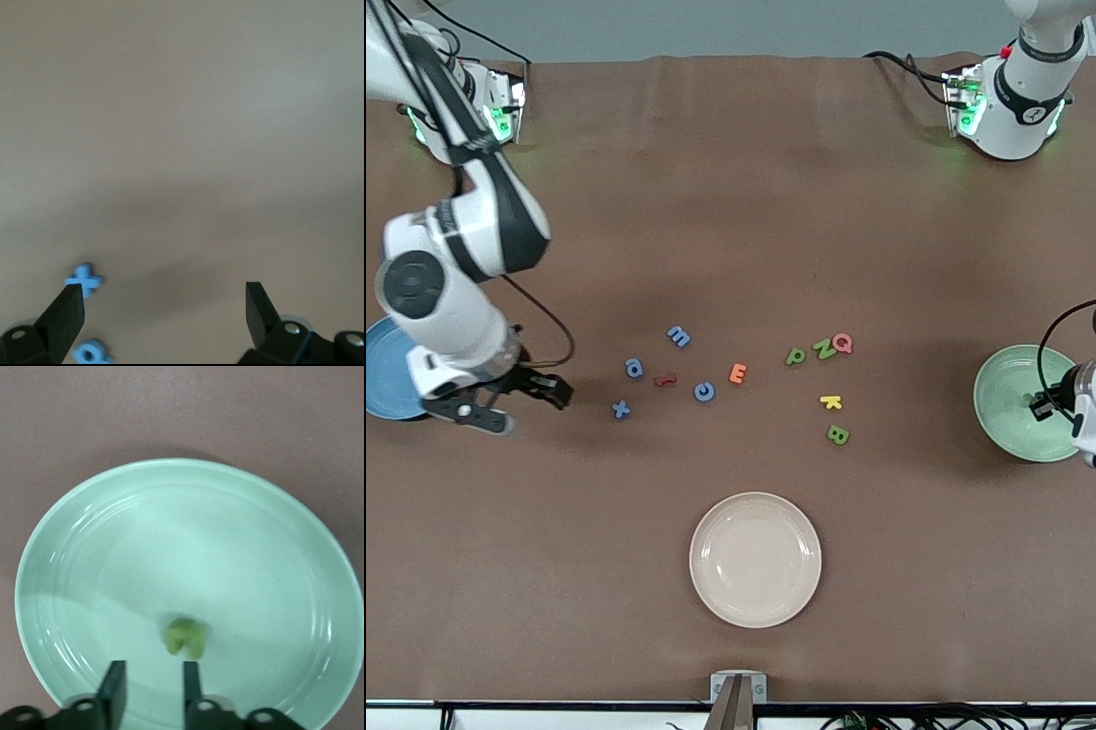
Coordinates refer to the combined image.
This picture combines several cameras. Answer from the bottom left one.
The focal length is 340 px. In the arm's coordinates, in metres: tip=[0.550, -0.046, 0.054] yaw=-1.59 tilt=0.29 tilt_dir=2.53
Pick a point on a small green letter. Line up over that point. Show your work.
Small green letter: pixel (185, 636)
Spot straight below the gripper: (168, 644)
Error right in the image ≈ 0.011 m
Error up in the image ≈ 0.008 m
Image right, in the arm's axes = (cos(yaw), sin(yaw)) = (cos(-1.59), sin(-1.59)) = (-0.019, -1.000)
Image up, in the arm's axes = (-sin(yaw), cos(yaw)) = (1.000, -0.019)
Move = error right * image right + error up * image up = 0.011 * (-0.019, -1.000) + 0.008 * (1.000, -0.019) = (0.008, -0.011) m
Target = tip + move = (0.550, -0.046) + (0.008, -0.011) = (0.558, -0.057) m
Length of the move = sqrt(0.008^2 + (-0.011)^2) = 0.014 m
Lined up to begin with (within 0.02 m)? 0.014 < 0.02, so yes
